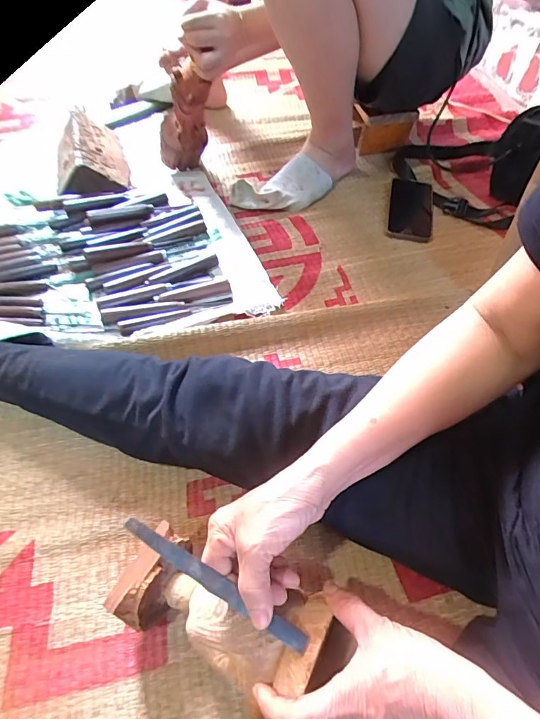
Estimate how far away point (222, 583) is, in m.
0.31
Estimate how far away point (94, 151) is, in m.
0.72
